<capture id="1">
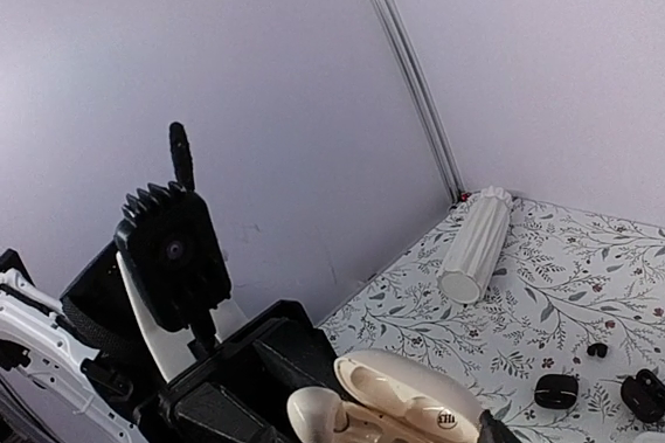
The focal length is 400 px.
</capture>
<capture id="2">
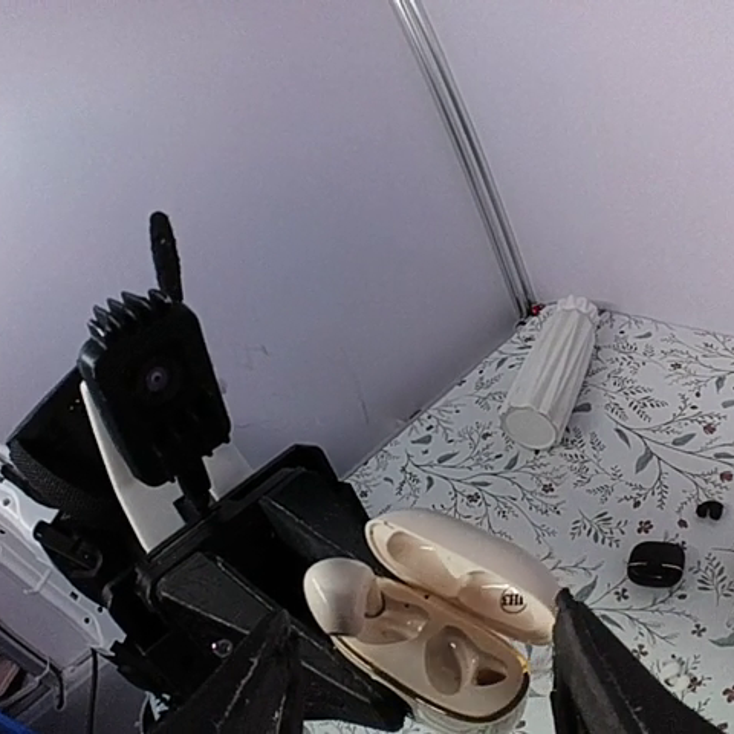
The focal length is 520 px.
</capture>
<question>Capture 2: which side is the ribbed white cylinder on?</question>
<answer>Right</answer>
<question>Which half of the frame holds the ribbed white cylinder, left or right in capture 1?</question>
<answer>Right</answer>
